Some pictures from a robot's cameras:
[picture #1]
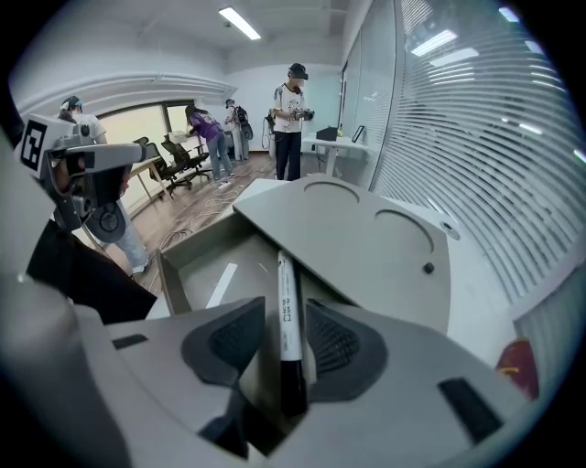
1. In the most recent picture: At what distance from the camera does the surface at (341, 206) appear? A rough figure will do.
Roughly 7 inches
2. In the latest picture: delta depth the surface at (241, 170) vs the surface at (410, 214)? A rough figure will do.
Roughly 98 inches
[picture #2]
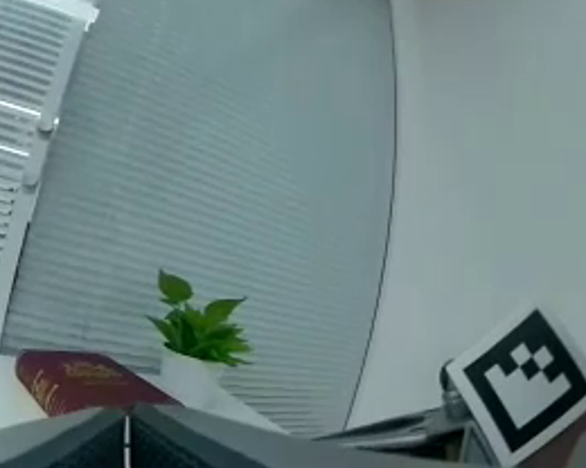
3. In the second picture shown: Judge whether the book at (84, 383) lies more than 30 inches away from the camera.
No
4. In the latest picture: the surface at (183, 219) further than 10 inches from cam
Yes
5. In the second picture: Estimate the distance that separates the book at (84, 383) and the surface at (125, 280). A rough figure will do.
Roughly 11 inches
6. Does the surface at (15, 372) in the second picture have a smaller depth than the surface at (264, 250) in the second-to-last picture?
No
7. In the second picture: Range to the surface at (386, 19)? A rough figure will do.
Roughly 56 inches
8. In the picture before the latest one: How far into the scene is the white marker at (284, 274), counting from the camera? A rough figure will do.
Roughly 5 inches
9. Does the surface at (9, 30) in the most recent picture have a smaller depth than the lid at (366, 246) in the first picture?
No
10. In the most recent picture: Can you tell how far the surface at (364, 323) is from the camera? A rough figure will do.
Roughly 46 inches
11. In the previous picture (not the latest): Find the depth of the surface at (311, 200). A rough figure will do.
Roughly 7 inches
